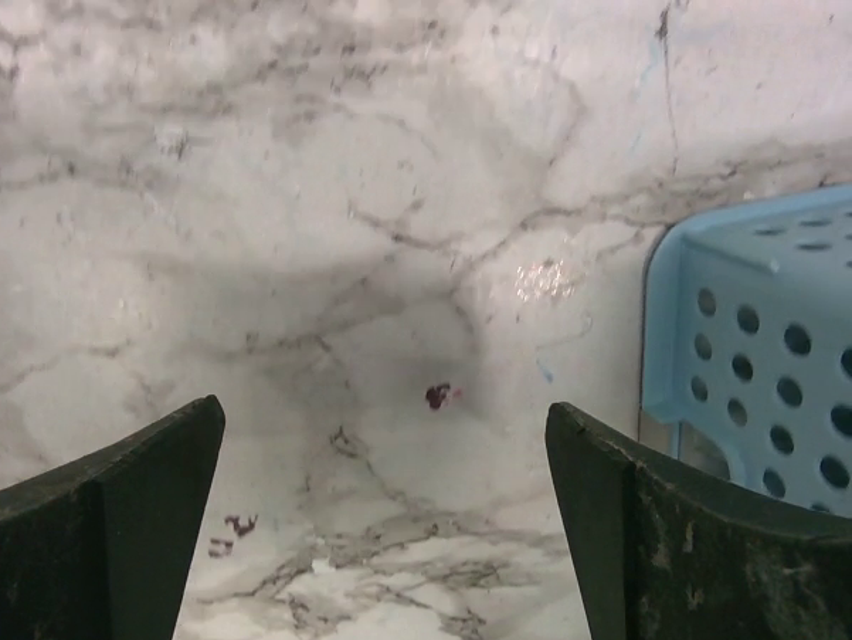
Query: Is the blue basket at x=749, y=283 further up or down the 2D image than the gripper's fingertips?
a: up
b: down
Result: a
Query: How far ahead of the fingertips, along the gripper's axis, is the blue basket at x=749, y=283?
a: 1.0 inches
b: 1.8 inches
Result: a
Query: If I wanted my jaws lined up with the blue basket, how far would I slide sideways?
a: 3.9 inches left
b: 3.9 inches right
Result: b
